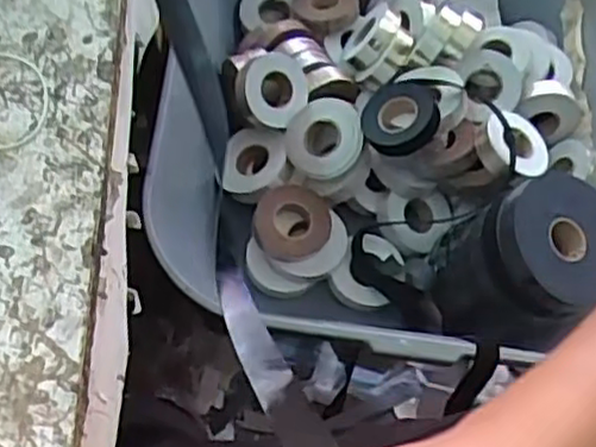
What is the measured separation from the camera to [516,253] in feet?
2.40

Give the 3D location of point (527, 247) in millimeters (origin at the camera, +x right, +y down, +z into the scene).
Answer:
(215, 23, 730)

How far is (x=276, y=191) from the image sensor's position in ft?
2.80

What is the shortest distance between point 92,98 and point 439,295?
0.49 m

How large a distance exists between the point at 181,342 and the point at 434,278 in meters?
0.35

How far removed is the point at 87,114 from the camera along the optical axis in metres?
0.47

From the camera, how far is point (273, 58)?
887 mm

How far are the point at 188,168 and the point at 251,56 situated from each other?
16.9 centimetres

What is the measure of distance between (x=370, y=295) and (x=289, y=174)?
161 millimetres

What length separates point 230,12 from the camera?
3.345ft

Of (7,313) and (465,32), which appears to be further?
(465,32)

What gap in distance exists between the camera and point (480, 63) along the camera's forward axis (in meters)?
0.87

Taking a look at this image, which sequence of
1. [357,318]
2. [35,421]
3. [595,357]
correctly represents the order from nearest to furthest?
[595,357], [35,421], [357,318]

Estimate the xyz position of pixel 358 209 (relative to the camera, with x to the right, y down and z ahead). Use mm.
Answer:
(70, -16, 894)

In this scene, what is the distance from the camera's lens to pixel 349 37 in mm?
1010

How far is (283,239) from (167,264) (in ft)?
0.63

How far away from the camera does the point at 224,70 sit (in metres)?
0.95

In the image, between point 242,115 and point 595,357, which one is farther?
point 242,115

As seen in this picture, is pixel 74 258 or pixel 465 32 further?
pixel 465 32

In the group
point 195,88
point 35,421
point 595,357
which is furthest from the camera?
point 195,88

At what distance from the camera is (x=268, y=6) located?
41.31 inches

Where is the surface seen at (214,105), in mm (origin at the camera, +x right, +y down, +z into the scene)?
(-67, -95, 621)

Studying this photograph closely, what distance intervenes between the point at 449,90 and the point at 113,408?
52.1cm
